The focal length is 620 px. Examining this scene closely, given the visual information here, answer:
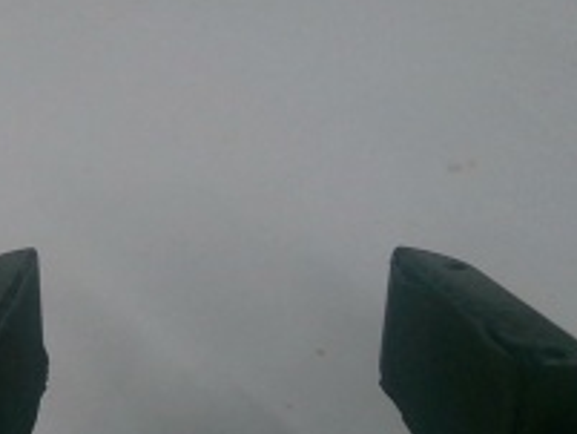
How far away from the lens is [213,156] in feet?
0.570

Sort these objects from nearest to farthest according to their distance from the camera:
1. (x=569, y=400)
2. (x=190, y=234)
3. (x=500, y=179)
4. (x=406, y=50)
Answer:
1. (x=569, y=400)
2. (x=190, y=234)
3. (x=500, y=179)
4. (x=406, y=50)

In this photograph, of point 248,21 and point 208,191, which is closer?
point 208,191

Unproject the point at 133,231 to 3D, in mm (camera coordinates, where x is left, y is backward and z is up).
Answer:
(40, -155, -4)

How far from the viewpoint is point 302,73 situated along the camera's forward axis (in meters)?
0.198

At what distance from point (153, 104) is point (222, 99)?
0.021m

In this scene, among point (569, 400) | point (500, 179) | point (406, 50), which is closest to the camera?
point (569, 400)

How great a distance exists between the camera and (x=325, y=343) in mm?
143

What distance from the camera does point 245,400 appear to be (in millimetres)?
132

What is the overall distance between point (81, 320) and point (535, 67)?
15.6 centimetres

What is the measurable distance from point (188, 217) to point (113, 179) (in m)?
0.024

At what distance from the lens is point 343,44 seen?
20.8cm

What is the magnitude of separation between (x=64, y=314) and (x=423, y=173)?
3.99 inches

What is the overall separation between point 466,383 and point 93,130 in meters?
0.129

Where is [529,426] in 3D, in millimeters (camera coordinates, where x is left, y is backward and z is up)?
(-26, -74, -23)

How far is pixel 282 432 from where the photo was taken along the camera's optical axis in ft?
0.425

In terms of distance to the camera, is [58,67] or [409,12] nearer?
[58,67]

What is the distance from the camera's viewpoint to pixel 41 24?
0.201 metres

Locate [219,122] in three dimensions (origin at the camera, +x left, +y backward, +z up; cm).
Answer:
(2.0, -18.2, 2.7)

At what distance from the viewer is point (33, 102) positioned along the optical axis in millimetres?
179

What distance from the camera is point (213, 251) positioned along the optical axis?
0.506 ft

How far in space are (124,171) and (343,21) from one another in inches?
3.69
